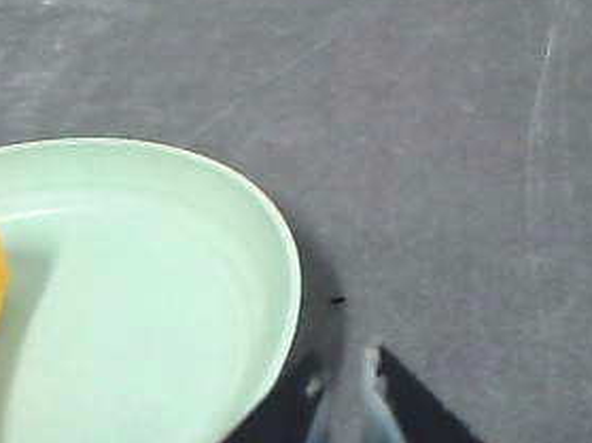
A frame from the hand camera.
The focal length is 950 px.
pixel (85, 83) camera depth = 0.46 m.
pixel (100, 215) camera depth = 0.35 m.
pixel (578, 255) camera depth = 0.31 m.
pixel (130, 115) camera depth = 0.43 m.
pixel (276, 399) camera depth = 0.11 m.
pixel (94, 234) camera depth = 0.35 m.
